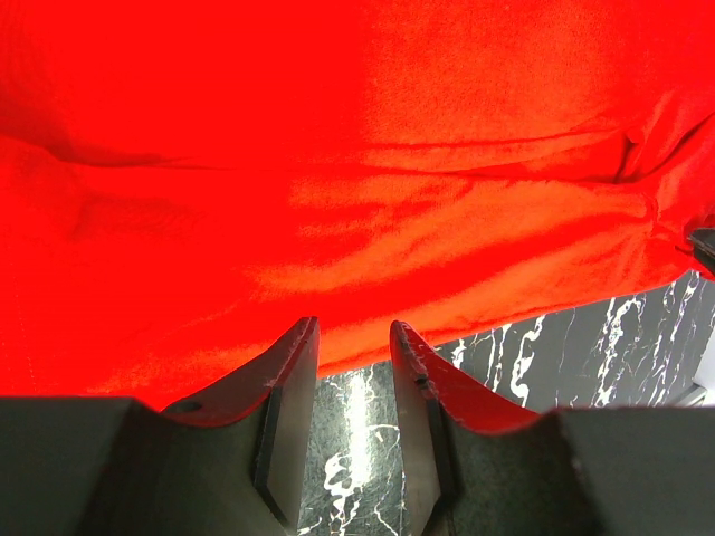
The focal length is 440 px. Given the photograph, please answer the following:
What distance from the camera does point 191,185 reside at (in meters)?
0.17

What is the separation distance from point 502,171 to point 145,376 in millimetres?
215

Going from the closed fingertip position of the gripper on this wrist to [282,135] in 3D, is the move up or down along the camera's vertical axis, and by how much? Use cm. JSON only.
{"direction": "up", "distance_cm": 7.6}

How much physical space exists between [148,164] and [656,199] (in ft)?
1.15

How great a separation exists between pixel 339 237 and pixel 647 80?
0.816 ft

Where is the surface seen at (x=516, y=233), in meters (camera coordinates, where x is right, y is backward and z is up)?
(0.101, -0.278, 0.024)

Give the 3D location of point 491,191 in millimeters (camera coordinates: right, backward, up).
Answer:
(76, -252, 47)

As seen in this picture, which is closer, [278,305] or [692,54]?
[278,305]

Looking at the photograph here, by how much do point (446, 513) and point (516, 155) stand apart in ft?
0.76

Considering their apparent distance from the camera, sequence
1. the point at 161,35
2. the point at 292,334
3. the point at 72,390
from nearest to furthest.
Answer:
the point at 292,334 < the point at 161,35 < the point at 72,390

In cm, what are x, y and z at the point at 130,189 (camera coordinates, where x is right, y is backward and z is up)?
(-8.4, -15.8, 3.0)

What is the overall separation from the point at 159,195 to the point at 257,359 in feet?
0.31

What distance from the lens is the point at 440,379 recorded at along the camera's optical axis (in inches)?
3.58

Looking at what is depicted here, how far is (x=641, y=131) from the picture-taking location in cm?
30.6

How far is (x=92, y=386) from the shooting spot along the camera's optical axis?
6.80 inches

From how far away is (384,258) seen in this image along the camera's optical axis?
0.23 meters

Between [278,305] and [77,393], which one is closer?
[77,393]

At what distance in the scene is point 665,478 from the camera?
31 mm

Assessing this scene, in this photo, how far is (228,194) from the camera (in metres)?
0.18

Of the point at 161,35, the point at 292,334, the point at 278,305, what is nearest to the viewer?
the point at 292,334

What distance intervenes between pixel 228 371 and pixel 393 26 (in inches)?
6.77

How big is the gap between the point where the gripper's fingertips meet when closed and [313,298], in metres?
0.07

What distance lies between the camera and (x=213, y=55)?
15.6 cm

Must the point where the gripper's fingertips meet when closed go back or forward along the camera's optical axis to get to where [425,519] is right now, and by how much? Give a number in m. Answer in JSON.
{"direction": "back", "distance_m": 0.074}

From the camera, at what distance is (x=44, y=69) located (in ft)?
0.44

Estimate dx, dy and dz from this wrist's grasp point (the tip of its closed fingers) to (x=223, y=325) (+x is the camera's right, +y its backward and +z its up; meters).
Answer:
(-0.059, -0.046, -0.005)
